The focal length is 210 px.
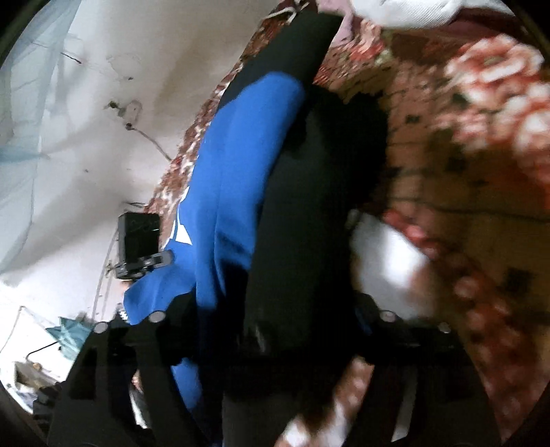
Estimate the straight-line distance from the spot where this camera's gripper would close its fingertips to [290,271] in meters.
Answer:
0.042

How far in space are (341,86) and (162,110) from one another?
1060mm

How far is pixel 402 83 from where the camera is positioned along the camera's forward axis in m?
0.163

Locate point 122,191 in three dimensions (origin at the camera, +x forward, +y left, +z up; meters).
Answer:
(1.499, 1.343, 0.265)

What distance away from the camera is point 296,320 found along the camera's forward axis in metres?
0.084

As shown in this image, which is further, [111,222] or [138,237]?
[111,222]

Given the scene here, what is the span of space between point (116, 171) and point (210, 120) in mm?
1055

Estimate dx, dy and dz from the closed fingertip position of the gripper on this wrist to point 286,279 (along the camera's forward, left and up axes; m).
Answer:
(-0.040, -0.004, 0.011)

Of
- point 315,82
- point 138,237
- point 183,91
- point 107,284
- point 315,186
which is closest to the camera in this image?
point 315,186

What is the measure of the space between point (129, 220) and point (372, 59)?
47.9 centimetres

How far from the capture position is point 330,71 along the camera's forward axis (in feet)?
1.061

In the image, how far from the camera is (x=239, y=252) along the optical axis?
11.0cm

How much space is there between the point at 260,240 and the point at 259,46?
0.873 m

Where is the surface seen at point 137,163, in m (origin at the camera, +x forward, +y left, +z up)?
(1.248, 0.990, 0.415)

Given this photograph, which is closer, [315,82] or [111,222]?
[315,82]

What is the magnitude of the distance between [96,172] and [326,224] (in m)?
1.972

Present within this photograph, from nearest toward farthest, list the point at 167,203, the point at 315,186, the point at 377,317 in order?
the point at 377,317 → the point at 315,186 → the point at 167,203

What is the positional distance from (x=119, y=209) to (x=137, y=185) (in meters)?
0.352

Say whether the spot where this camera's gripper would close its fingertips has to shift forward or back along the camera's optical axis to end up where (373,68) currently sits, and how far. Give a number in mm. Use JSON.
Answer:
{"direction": "forward", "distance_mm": 90}

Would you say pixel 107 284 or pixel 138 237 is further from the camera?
pixel 107 284

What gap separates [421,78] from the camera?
5.39 inches

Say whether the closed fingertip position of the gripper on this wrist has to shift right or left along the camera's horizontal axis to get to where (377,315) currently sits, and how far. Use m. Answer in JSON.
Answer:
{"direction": "right", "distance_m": 0.041}

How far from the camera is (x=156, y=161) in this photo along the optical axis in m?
1.250

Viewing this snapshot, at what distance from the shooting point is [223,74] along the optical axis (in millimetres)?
794

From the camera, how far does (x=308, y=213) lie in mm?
99

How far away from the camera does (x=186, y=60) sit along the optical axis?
2.313 feet

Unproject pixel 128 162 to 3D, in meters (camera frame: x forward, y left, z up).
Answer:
(1.234, 1.068, 0.426)
